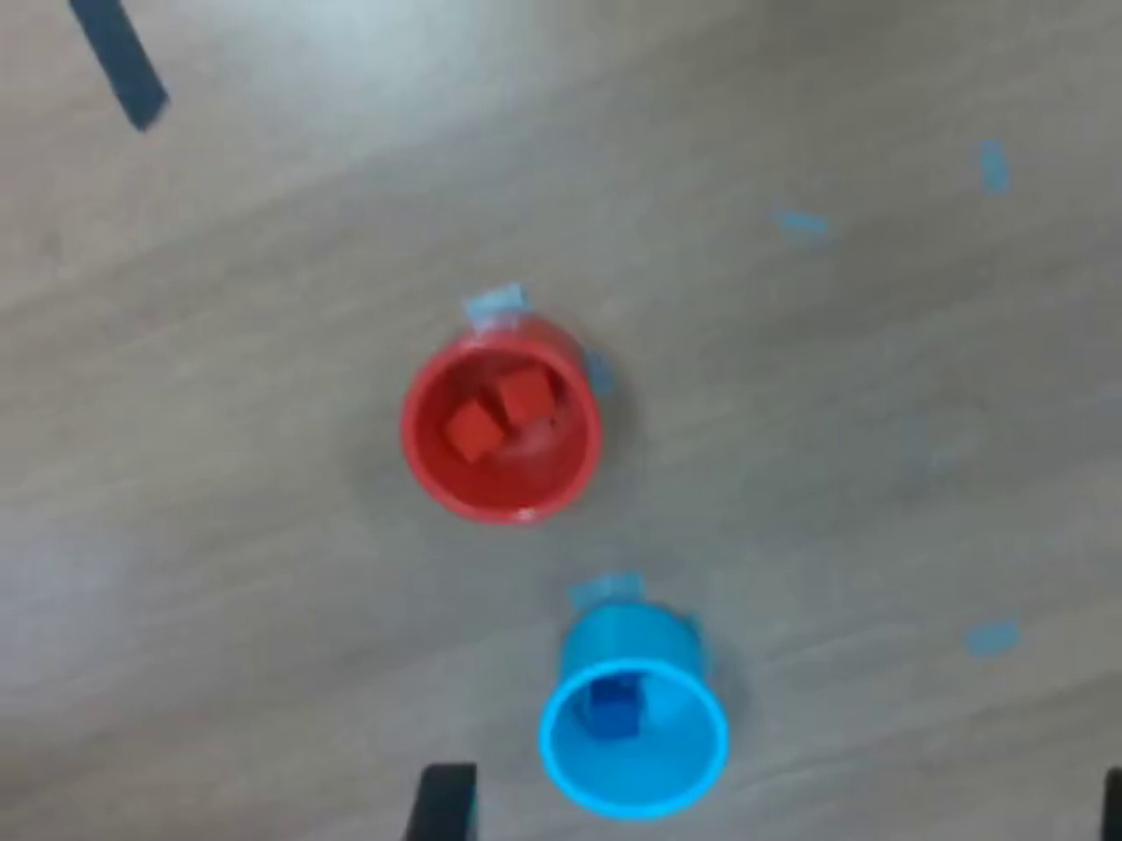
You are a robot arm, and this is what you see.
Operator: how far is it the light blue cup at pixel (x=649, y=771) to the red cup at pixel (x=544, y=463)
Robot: About 0.192 m.
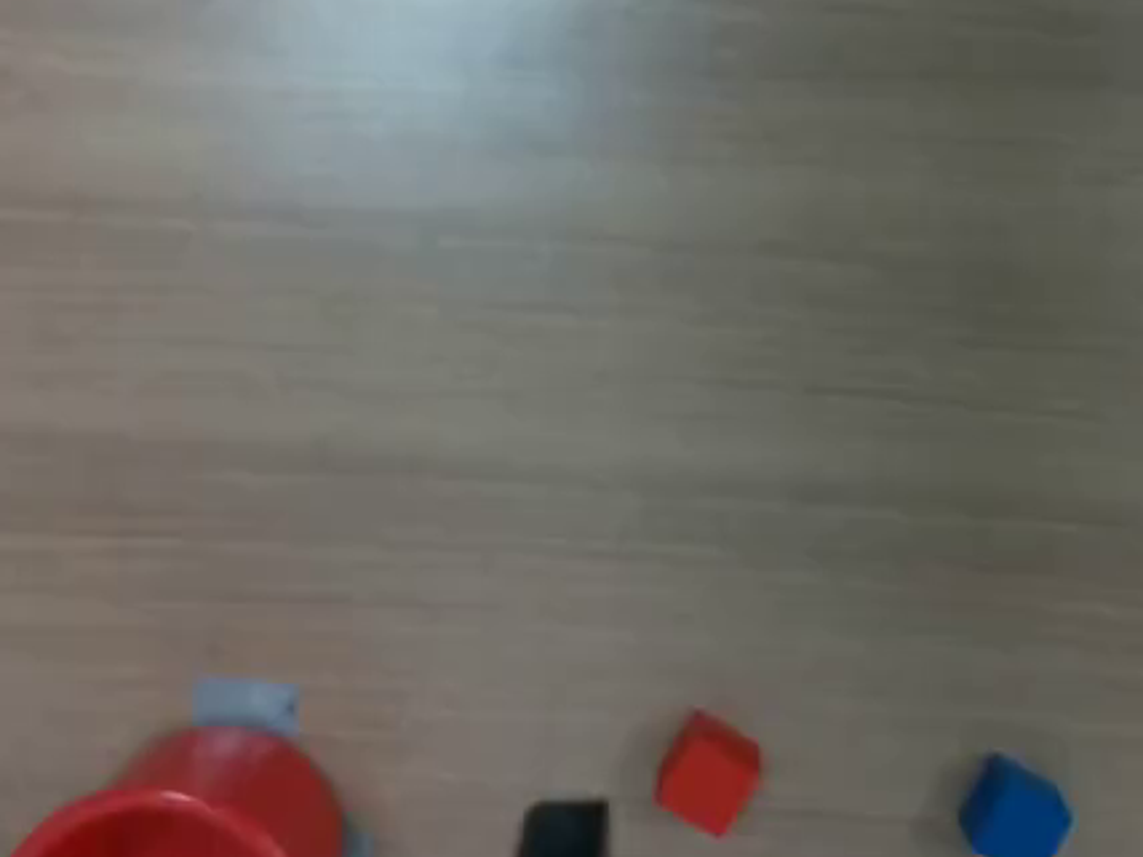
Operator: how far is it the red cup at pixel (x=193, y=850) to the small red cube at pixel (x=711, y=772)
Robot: About 0.175 m.
